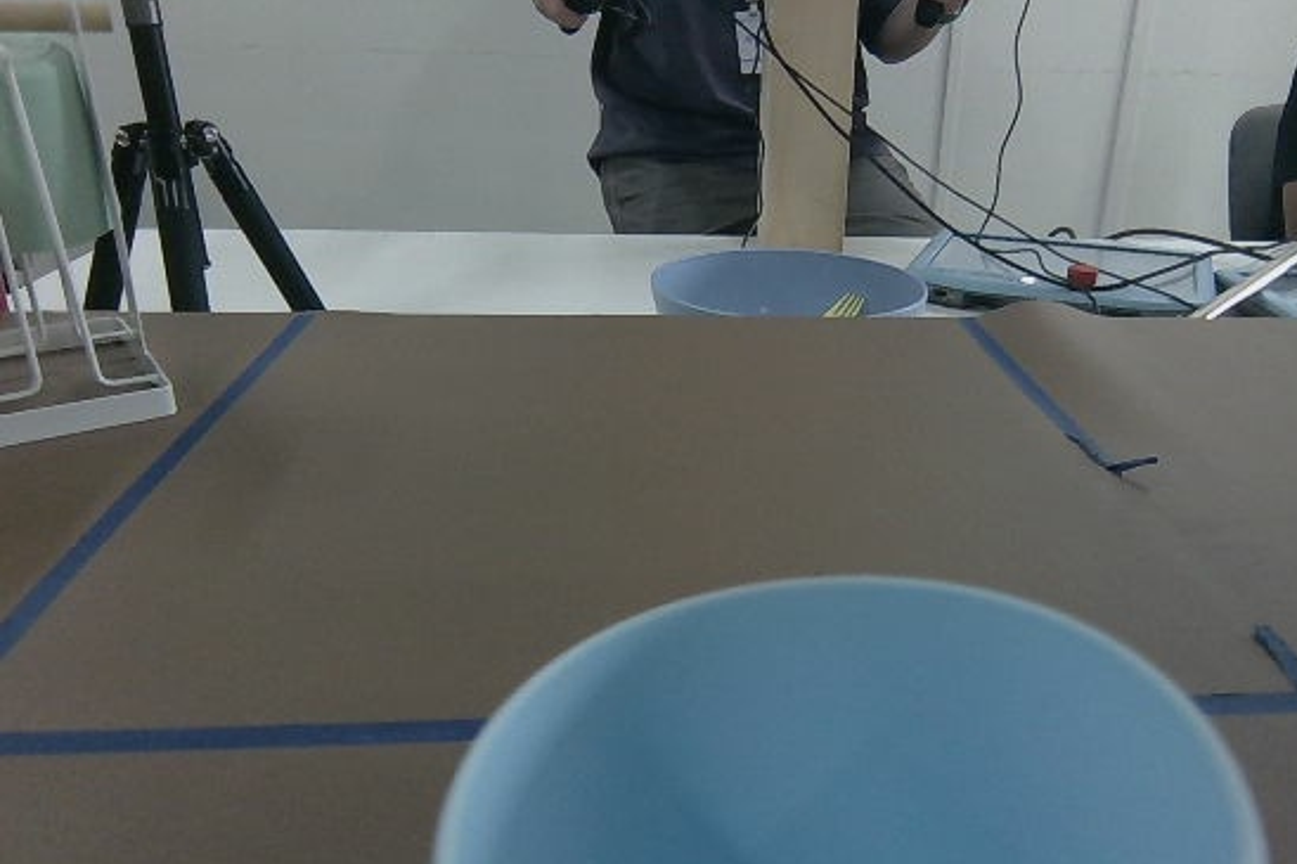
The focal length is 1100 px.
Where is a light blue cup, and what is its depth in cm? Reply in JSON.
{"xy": [727, 285], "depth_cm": 83.9}
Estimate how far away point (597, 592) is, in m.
0.376
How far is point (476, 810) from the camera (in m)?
0.164
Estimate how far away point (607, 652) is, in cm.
18.7
